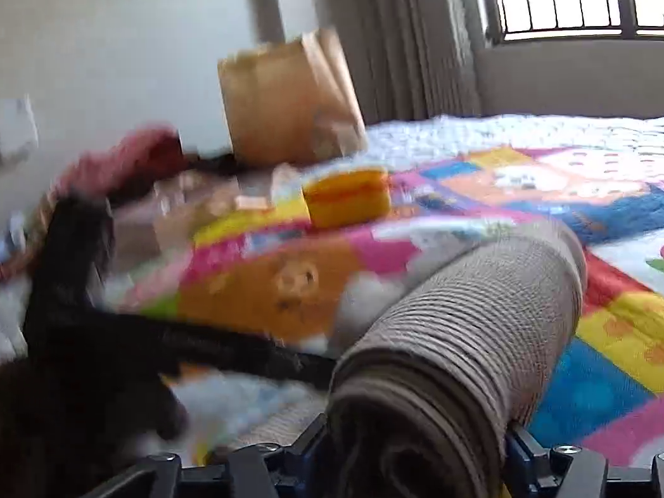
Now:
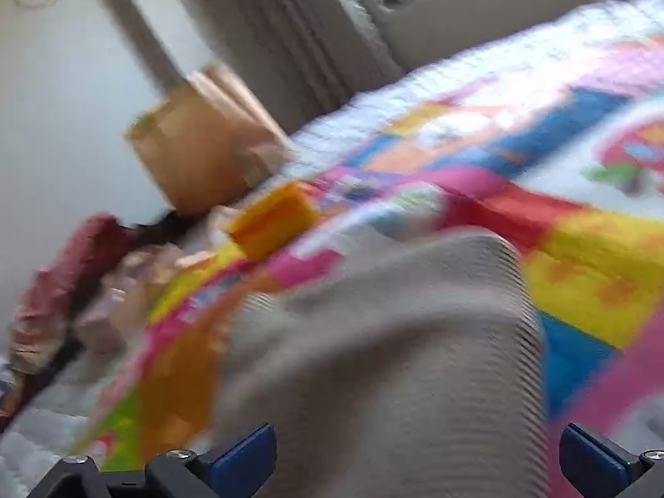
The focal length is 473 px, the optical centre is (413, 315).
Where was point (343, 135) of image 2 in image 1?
[417, 146]
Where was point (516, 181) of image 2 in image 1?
[591, 248]
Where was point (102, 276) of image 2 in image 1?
[153, 184]
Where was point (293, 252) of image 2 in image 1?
[370, 233]
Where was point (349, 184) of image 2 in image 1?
[424, 191]
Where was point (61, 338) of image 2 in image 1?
hidden
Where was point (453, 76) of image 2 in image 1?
[537, 133]
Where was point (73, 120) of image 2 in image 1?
[169, 30]
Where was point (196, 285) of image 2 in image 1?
[253, 227]
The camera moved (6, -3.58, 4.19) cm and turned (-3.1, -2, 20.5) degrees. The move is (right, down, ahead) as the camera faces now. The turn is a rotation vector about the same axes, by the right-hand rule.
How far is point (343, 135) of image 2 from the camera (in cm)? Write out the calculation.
In image 1: (417, 146)
Lens distortion: too large to triangulate
Depth by eye ≈ 101.1 cm
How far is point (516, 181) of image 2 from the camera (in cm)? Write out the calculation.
In image 1: (591, 248)
Lens distortion: too large to triangulate
Depth by eye ≈ 37.4 cm
